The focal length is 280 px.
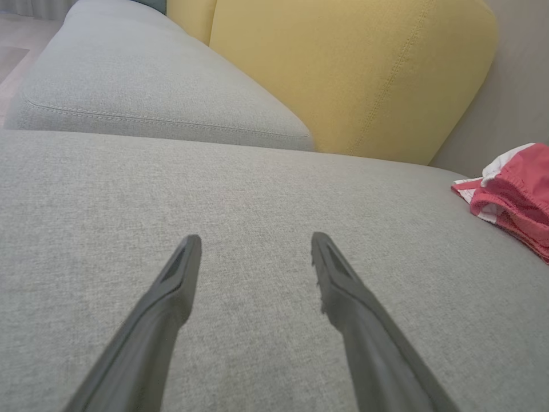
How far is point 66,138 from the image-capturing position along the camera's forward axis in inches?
9.32

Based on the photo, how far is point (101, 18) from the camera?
0.938 meters

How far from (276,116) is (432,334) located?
0.511 metres

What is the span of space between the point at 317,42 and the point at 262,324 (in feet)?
2.392

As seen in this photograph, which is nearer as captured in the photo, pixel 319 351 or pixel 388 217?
pixel 319 351

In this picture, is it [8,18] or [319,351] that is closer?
[319,351]

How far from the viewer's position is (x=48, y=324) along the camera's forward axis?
10.5cm

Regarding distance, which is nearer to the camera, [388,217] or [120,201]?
[120,201]

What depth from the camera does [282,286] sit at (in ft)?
0.527

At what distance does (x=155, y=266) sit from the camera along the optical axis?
14.4 centimetres

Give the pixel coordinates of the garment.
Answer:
(535, 200)

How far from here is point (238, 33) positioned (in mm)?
1065

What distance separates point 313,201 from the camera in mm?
254

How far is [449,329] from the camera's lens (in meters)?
0.176

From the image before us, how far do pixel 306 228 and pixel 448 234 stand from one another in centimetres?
16.2

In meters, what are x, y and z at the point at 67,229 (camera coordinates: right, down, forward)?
(-0.116, 0.013, 0.147)

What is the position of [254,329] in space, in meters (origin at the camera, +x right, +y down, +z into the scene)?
(-0.010, 0.061, 0.133)

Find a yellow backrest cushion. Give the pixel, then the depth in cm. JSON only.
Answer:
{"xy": [345, 69], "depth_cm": 61.9}

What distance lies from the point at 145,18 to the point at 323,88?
107.0 centimetres
